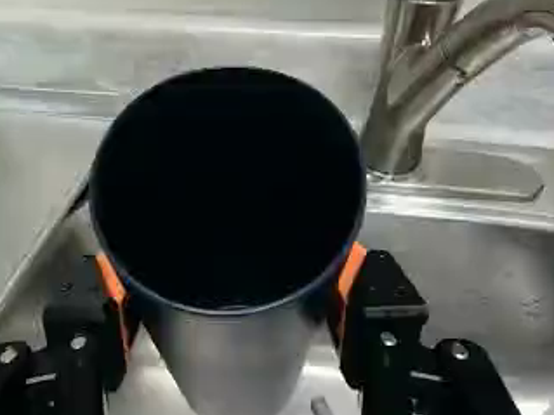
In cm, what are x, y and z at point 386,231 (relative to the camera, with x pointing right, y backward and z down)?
(8.7, -35.4, 1.8)

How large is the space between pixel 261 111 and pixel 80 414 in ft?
0.36

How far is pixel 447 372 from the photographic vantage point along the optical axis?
0.13m

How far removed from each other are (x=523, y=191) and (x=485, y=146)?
61 millimetres

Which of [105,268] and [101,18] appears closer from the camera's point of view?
[105,268]

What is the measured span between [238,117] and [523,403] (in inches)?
16.19

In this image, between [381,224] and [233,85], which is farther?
[381,224]

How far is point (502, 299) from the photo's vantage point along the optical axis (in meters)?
0.38

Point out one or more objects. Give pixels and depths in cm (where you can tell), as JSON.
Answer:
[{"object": "cup", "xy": [240, 360]}, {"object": "sink", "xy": [511, 266], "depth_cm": 35.9}]

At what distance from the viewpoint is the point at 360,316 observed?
12.8 cm

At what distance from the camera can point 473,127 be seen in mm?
416

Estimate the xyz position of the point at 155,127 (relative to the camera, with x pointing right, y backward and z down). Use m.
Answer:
(-0.045, -0.144, -0.029)

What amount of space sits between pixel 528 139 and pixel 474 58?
8.99 inches

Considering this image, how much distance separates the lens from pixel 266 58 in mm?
392

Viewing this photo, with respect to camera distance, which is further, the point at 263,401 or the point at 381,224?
the point at 381,224

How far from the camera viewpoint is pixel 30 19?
0.38 m

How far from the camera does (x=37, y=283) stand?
0.27 meters

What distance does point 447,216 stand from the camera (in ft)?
1.12
